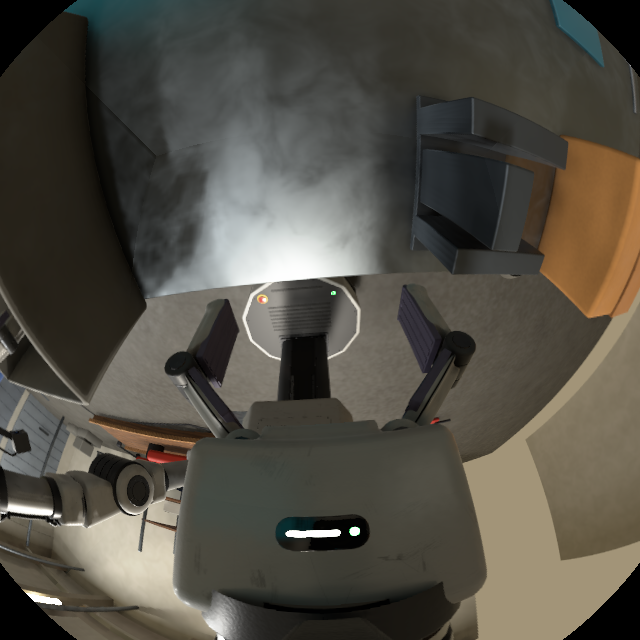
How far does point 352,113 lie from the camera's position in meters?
0.17

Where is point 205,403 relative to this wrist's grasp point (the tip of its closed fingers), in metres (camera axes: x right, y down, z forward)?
(-0.039, 0.037, -0.059)

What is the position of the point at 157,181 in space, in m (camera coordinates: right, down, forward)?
(-0.181, -0.155, 0.196)

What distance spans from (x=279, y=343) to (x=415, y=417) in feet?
3.78

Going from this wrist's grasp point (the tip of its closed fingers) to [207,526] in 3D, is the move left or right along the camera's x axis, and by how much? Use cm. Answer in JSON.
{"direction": "left", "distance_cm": 2.3}

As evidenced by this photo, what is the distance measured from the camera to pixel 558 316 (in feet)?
5.05

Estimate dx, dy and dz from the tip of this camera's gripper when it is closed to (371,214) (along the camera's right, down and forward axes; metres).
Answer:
(0.058, -0.108, 0.106)

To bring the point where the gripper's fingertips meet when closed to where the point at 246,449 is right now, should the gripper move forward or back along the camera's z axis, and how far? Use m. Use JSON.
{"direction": "back", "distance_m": 0.085}

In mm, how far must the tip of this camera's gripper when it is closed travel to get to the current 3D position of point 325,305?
927

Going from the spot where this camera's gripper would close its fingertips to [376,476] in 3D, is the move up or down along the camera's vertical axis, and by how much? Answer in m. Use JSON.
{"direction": "down", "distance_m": 0.041}

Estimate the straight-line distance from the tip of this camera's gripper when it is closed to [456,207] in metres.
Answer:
0.14

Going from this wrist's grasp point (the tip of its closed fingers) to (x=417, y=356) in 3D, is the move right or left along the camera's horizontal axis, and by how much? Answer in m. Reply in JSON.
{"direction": "right", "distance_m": 0.051}

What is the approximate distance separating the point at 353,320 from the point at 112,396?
3020mm

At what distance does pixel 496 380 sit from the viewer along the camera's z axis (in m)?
2.10

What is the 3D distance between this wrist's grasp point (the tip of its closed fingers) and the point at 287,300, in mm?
913

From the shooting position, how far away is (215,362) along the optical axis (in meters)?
0.11

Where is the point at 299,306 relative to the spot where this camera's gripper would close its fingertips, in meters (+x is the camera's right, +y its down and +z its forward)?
(-0.088, -0.052, 0.921)

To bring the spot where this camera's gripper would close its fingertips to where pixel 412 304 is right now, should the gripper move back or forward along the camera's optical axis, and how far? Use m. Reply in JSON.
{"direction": "back", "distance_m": 0.020}

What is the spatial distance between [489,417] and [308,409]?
3.57 metres

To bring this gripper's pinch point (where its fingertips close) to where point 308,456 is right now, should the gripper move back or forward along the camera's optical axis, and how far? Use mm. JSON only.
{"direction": "back", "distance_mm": 87}
